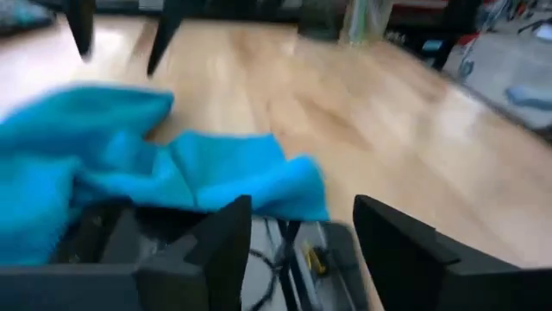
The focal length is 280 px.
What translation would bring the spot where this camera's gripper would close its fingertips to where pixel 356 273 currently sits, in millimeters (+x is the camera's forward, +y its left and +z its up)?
(58, -37, -51)

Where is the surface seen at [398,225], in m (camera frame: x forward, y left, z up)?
(0.077, -0.033, -0.019)

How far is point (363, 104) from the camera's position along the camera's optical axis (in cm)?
37.5

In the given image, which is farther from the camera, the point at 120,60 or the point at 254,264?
the point at 120,60

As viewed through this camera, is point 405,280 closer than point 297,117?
Yes

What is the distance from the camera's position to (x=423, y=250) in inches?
2.51

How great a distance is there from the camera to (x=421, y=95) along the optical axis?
0.426 metres

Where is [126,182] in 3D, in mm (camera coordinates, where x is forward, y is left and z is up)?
(184, 101, -17)

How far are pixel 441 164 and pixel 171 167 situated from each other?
0.830 feet

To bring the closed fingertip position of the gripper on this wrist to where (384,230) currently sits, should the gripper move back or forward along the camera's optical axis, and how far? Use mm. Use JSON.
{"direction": "back", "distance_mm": 28}

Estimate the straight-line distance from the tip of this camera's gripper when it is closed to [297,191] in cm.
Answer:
8.9

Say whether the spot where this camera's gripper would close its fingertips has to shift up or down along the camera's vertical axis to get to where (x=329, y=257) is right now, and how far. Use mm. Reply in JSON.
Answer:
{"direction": "down", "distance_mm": 44}

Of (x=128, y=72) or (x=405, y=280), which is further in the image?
(x=128, y=72)

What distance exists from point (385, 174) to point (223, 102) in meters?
0.201

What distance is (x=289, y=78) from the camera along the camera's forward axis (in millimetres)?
427

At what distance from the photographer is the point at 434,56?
0.723 m

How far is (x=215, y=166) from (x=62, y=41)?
430mm

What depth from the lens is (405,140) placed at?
310 mm

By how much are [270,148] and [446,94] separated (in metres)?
0.342

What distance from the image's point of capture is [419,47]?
705 millimetres

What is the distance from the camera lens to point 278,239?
183 millimetres

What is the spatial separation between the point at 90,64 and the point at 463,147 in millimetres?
495

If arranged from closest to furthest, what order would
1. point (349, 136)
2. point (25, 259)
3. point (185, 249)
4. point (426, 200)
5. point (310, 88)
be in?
point (185, 249) < point (25, 259) < point (426, 200) < point (349, 136) < point (310, 88)

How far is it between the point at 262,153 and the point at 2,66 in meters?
0.373

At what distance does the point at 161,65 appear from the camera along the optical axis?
16.26 inches

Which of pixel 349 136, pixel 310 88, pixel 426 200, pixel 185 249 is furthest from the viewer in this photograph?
pixel 310 88

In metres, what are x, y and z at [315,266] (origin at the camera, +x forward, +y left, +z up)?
(0.170, -0.022, -0.066)
